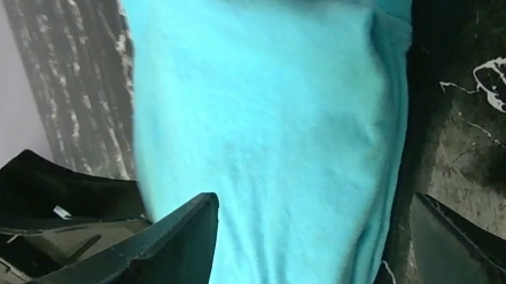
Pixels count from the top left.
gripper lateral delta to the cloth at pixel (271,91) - Left 0.017 meters
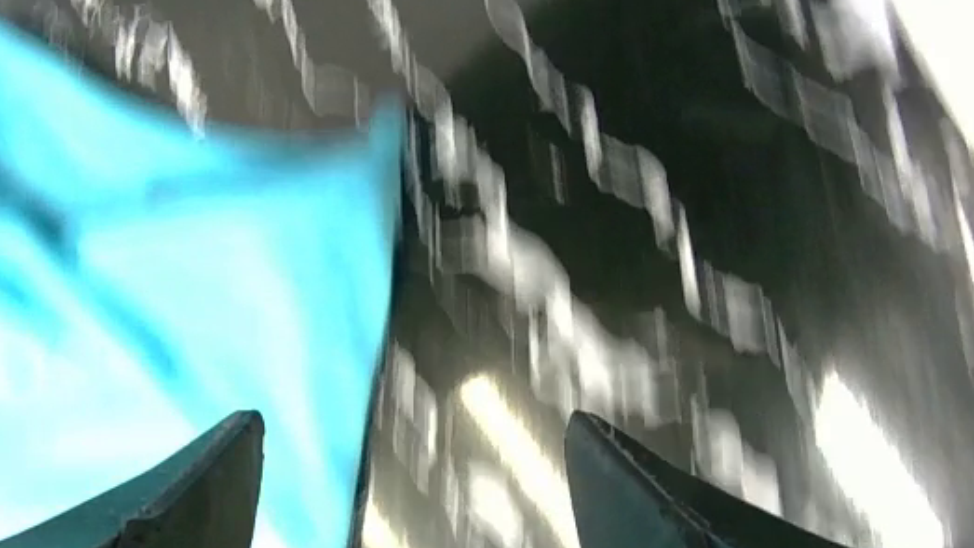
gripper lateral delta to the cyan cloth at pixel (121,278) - Left 0.095 meters
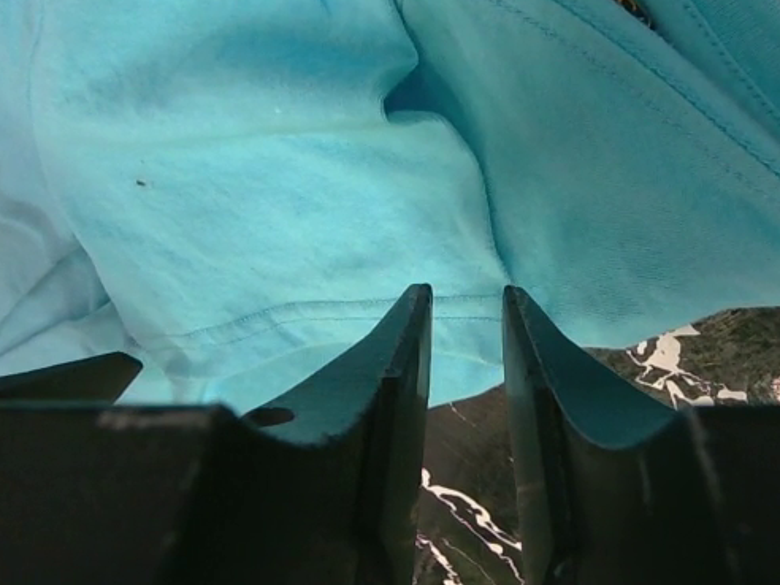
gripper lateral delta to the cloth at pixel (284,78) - Left 0.040 meters
